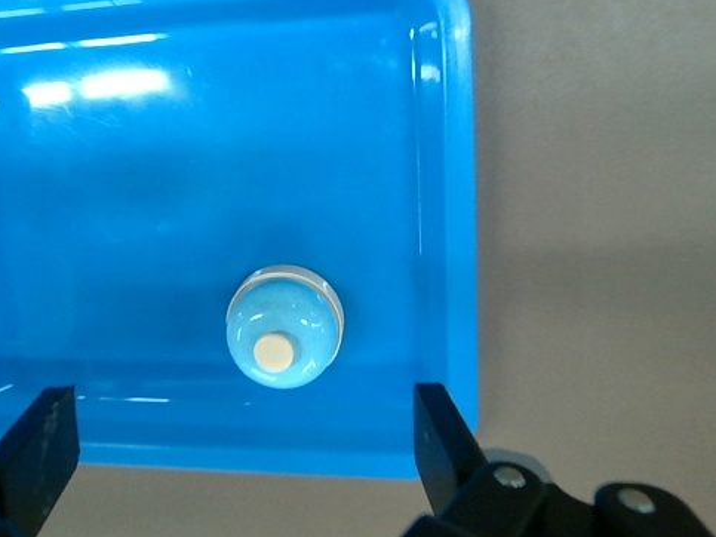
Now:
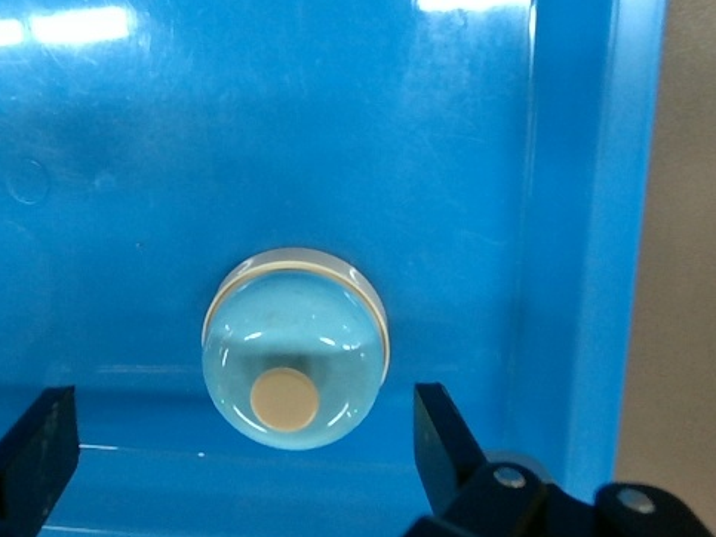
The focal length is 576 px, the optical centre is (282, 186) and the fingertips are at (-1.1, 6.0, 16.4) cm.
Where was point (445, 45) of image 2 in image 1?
[367, 133]
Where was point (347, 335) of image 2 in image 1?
[314, 318]
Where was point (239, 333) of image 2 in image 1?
[247, 315]
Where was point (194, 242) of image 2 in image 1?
[221, 261]
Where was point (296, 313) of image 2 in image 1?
[281, 302]
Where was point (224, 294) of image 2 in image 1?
[240, 292]
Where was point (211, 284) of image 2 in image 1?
[232, 288]
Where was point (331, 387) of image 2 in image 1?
[301, 347]
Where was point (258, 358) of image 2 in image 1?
[258, 330]
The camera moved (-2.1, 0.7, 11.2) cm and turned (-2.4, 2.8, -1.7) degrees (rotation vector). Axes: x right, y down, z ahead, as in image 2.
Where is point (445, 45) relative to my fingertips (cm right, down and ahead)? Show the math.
Same point in image 1: (367, 133)
Lens distortion: small
Corrected for the turn = (367, 133) rotated by (2.4, -2.8, 1.7) degrees = (341, 111)
Parallax in x = 341 - 445 = -104 px
Pixels from centre = 341 - 282 = 59 px
Depth = (focal length * move right - pixels from centre * move ahead) / parallax = (576 * (-2.1) - 59 * 11.2) / (-104) = (-1209.6 - 660.8) / (-104) = -1870.4 / (-104) = 18.0 cm
Right of the camera = (x - centre x) * depth / focal length = (445 - 282) * 18.0 / 576 = 5.1 cm
Down from the camera = (y - centre y) * depth / focal length = (45 - 186) * 18.0 / 576 = -4.4 cm
From the fingertips = (right, down, depth) - fingertips = (5.1, -4.4, 18.0) - (-1.1, 6.0, 16.4) = (6.2, -10.4, 1.6) cm
Between the fingers? no
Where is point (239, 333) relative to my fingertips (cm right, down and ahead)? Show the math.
Same point in image 1: (247, 315)
Lens distortion: small
Corrected for the turn = (247, 315) rotated by (2.4, -2.8, 1.7) degrees = (216, 289)
Parallax in y = 289 - 333 = -44 px
Pixels from centre = 289 - 186 = 103 px
Depth = (focal length * move down - pixels from centre * move ahead) / parallax = (576 * 0.7 - 103 * 11.2) / (-44) = (403.2 - 1153.6) / (-44) = -750.4 / (-44) = 17.1 cm
Right of the camera = (x - centre x) * depth / focal length = (239 - 282) * 17.1 / 576 = -1.3 cm
Down from the camera = (y - centre y) * depth / focal length = (333 - 186) * 17.1 / 576 = 4.4 cm
From the fingertips = (right, down, depth) - fingertips = (-1.3, 4.4, 17.1) - (-1.1, 6.0, 16.4) = (-0.2, -1.6, 0.7) cm
Between the fingers? maybe
